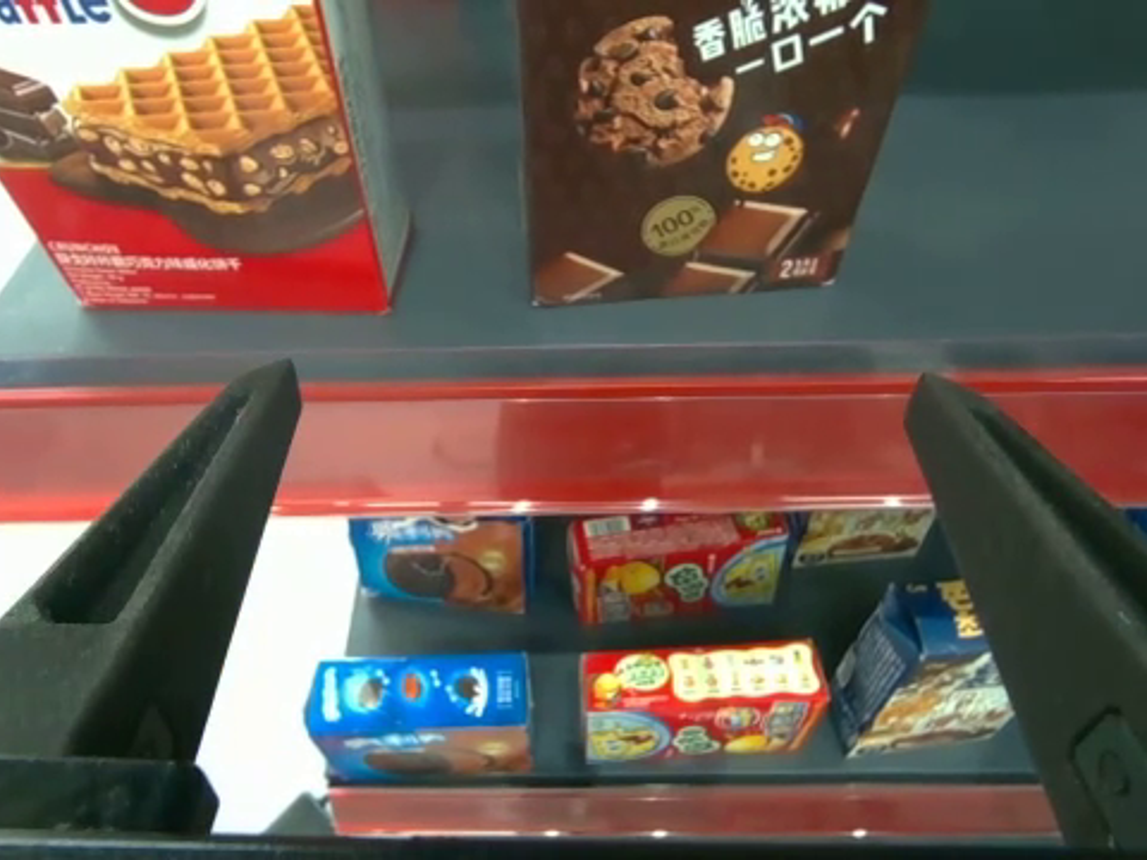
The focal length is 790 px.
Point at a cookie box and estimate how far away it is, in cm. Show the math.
Location: (718, 132)
Edges: (524, 152), (878, 152)
Size in the image = 878 - 524 = 354 px
True size ≈ 8.1 cm
Distance = focal length * true size / size in the image = 790 * 8.1 / 354 = 18.1 cm
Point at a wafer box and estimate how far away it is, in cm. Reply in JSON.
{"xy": [185, 144], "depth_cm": 18.2}
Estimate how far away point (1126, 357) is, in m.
0.208
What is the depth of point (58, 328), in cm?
21.9
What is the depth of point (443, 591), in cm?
55.0
